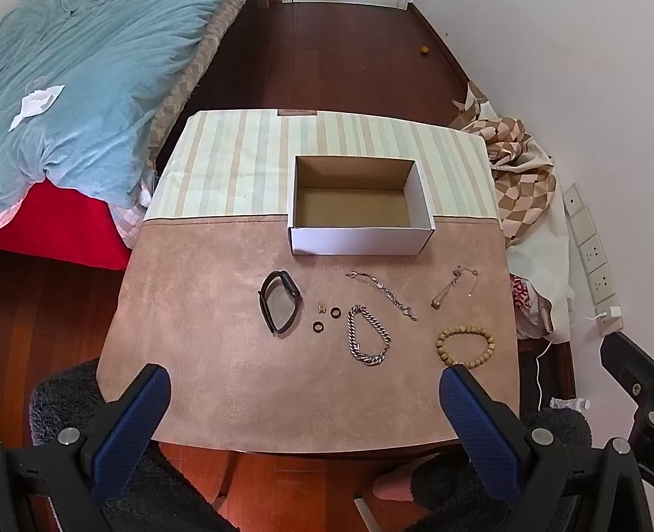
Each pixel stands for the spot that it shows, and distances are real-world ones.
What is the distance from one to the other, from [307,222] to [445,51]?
1.740 m

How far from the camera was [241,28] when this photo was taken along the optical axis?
161.6 centimetres

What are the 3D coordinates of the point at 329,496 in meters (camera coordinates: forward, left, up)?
(0.665, -0.016, -0.565)

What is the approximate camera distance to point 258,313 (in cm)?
40.9

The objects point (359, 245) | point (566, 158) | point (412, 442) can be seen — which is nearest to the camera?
point (412, 442)

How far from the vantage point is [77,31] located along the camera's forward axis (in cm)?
64.3

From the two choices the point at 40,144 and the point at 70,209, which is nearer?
the point at 40,144

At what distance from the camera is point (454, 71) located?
1472mm

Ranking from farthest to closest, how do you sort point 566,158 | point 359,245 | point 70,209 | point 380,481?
point 566,158 → point 380,481 → point 70,209 → point 359,245

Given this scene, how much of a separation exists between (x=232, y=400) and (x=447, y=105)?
1.507 metres

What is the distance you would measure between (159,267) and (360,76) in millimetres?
1387

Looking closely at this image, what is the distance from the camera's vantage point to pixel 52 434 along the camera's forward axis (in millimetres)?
238

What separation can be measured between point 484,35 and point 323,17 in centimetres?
115.0

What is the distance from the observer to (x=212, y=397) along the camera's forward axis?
1.176 feet

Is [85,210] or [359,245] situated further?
[85,210]

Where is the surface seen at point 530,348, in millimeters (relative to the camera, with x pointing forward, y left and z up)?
(838, -624, -246)

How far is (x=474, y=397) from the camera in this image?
8.9cm

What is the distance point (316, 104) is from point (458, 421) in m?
1.387

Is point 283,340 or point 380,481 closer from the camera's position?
point 283,340

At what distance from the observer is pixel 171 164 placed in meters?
0.514

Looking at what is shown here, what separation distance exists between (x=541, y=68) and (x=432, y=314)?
1.032m

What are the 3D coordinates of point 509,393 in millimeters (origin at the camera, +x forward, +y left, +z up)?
(380, -256, -174)

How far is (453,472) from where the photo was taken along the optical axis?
1.426 feet
